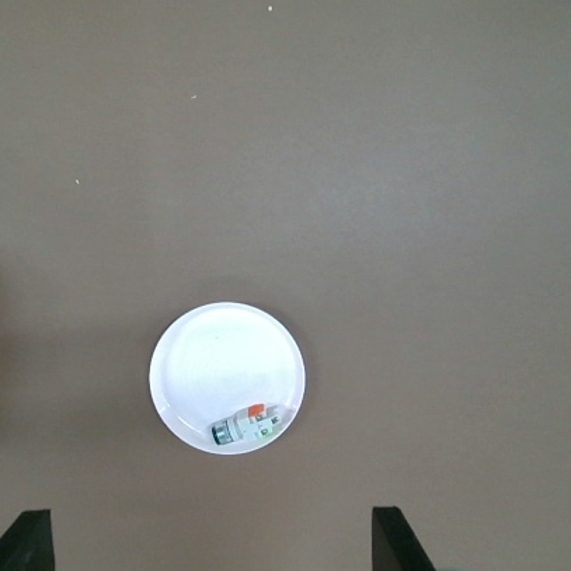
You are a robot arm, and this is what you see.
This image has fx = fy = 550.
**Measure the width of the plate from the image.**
185 millimetres wide.

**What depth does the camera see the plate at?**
Around 656 millimetres.

